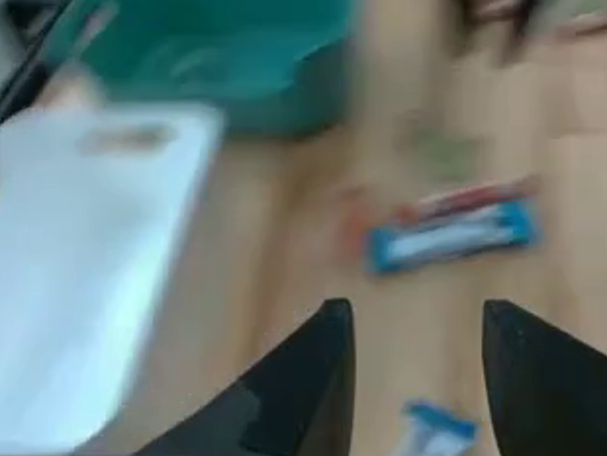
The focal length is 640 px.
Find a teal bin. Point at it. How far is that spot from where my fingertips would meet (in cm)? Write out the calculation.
Where the fingertips would meet: at (420, 326), depth ≈ 11.0 cm
Teal bin: at (210, 20), depth ≈ 52.4 cm
Ahead = object depth - fingertip depth = 52.4 - 11.0 = 41.4 cm
Right of the fingertips ≈ -13.5 cm
Down from the fingertips ≈ -18.0 cm
Total distance = √(ahead² + right² + down²) = √(41.4² + (-13.5)² + (-18.0)²) = 47.1 cm
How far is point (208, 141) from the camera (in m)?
0.339
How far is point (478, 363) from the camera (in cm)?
32.4
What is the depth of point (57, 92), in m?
0.520
